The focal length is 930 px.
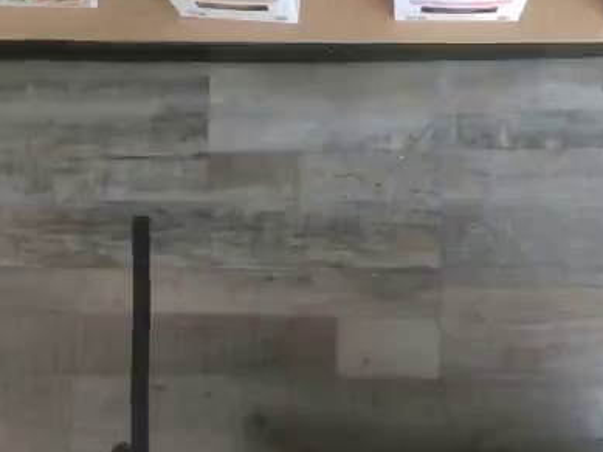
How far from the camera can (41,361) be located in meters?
0.99

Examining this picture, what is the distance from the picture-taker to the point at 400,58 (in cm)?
97.8

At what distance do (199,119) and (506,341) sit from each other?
1.298 ft

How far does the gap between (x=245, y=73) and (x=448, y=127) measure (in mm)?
224

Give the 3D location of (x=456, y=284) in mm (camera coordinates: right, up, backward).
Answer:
(158, -59, -949)

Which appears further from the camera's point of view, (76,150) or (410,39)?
(76,150)

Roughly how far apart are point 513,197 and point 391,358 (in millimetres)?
207

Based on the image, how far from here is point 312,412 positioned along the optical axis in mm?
949

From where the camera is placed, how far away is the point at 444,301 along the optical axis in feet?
3.11

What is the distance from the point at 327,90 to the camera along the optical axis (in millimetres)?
991

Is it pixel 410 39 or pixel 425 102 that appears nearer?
pixel 410 39

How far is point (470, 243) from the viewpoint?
95.3 cm

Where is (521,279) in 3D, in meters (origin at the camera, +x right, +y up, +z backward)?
(0.223, -0.054, -0.943)

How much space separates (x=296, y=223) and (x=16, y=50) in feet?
1.16

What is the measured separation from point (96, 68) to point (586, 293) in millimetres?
568

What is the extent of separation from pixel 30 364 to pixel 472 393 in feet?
1.51

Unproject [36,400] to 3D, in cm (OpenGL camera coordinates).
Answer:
(-27.8, -18.3, -98.1)

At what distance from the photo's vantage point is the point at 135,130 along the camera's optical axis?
100.7cm

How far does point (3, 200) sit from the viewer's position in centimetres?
101.3

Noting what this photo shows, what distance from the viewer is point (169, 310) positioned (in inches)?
38.57
